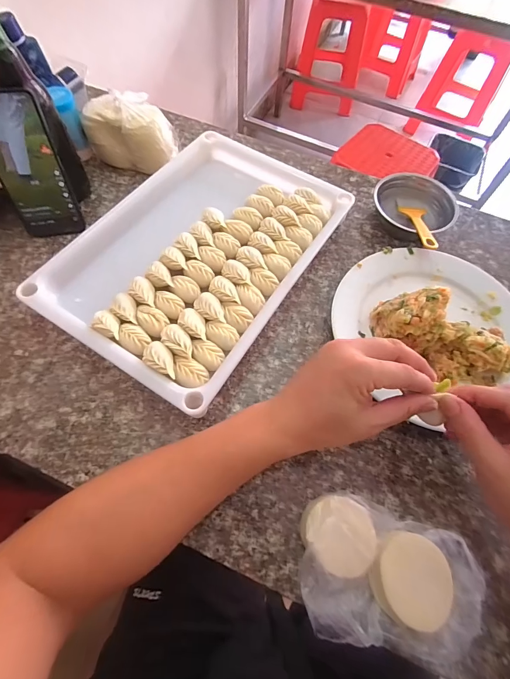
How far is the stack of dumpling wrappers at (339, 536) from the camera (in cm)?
31.2
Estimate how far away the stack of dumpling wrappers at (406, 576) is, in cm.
30.1
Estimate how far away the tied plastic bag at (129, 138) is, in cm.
51.9
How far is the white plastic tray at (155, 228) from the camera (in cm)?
44.2
